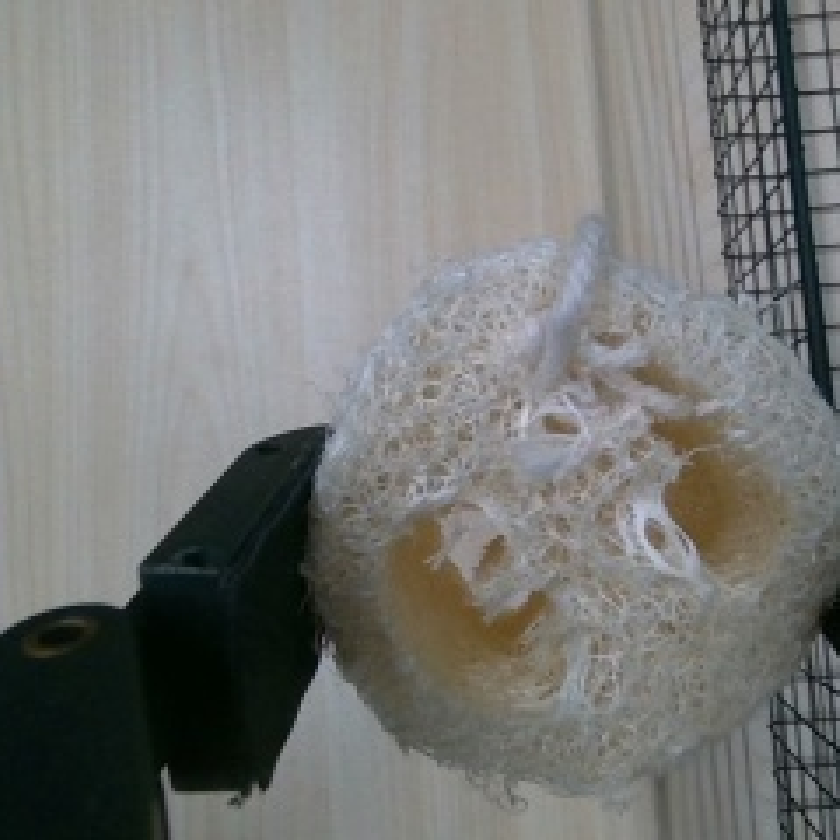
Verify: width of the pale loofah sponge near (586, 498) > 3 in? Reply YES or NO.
NO
